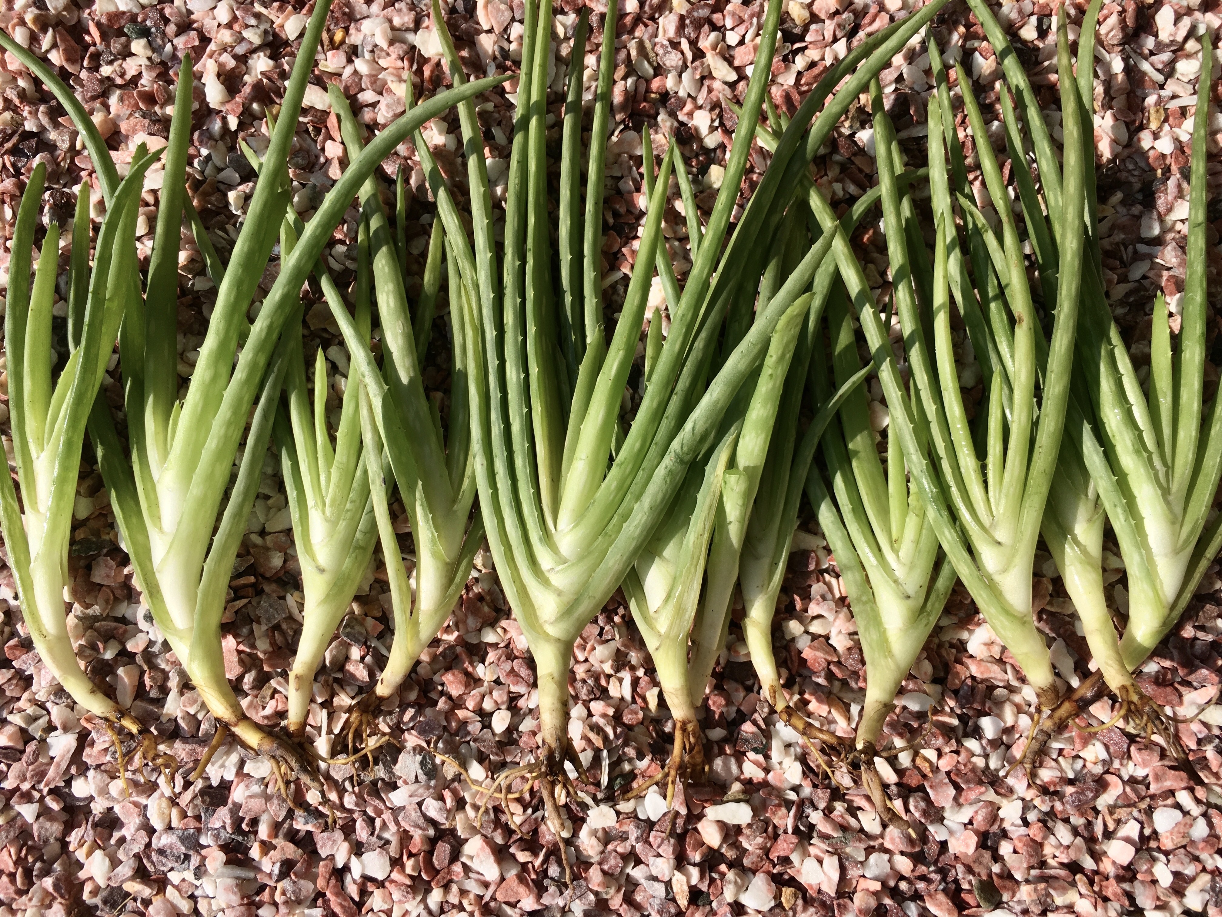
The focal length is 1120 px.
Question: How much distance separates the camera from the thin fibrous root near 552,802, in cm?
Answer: 53.5

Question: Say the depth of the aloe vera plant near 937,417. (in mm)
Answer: 530

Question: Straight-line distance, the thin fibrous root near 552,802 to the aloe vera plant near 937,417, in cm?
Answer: 25.8

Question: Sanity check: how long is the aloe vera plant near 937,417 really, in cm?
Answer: 32.9

